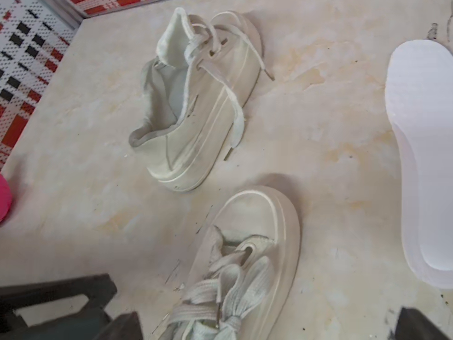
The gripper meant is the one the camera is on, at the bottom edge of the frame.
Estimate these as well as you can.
Q: does the tongue at (173,43) fall within 13 centimetres of gripper tips
A: Nope
Q: 46 centimetres forward along the gripper axis — would that still leave it short of the white insole at (428,93)?
A: Nope
Q: Could you tell me the side and height adjustment to line the gripper up with the white insole at (428,93)? (in cm) A rough figure will do.
A: Right 17 centimetres / up 0 centimetres
